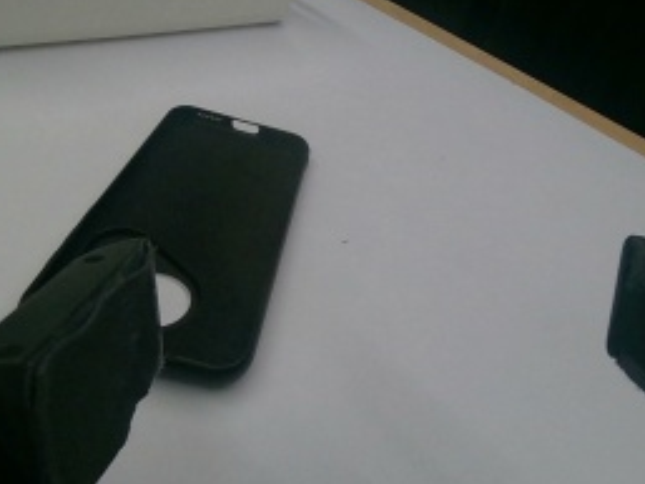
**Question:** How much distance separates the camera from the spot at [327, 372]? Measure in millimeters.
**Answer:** Somewhere near 202 mm.

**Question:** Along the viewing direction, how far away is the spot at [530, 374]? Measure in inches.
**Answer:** Roughly 8.7 in.

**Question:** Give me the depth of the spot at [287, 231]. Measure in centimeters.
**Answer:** 25.2 cm or so.

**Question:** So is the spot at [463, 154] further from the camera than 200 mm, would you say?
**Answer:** Yes.

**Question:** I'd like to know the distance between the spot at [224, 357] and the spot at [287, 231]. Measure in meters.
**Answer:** It's about 0.076 m.

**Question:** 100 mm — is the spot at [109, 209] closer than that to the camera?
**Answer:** No.

